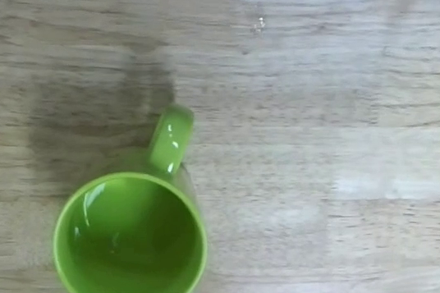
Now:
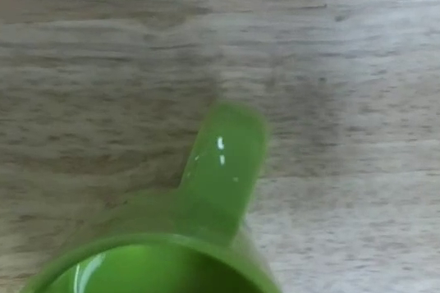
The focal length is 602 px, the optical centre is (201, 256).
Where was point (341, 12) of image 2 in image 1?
[246, 49]
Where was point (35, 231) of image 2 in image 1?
[60, 169]
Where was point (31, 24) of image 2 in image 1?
[64, 45]
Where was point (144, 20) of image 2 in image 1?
[131, 47]
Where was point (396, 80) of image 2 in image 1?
[278, 91]
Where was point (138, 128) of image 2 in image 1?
[125, 110]
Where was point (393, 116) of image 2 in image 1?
[276, 112]
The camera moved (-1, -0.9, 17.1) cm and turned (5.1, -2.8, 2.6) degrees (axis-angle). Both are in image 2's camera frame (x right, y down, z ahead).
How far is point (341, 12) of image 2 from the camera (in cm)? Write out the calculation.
Same point in image 1: (246, 49)
Lens distortion: small
Corrected for the turn = (246, 49) rotated by (-5.1, 2.8, -2.6) degrees = (266, 104)
Parallax in y = 104 - 12 = 92 px
Pixels from centre = 104 - 256 = -152 px
Depth = (focal length * move down - pixels from centre * move ahead) / parallax = (602 * (-0.9) - (-152) * 17.1) / 92 = (-541.8 - (-2599.2)) / 92 = 2057.4 / 92 = 22.4 cm
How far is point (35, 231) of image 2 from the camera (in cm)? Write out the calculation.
Same point in image 1: (60, 169)
Lens distortion: small
Corrected for the turn = (60, 169) rotated by (-5.1, 2.8, -2.6) degrees = (89, 229)
Parallax in x = 89 - 35 = 54 px
Pixels from centre = 89 - 201 = -112 px
Depth = (focal length * move right - pixels from centre * move ahead) / parallax = (602 * (-1) - (-112) * 17.1) / 54 = (-602 - (-1915.2)) / 54 = 1313.2 / 54 = 24.3 cm
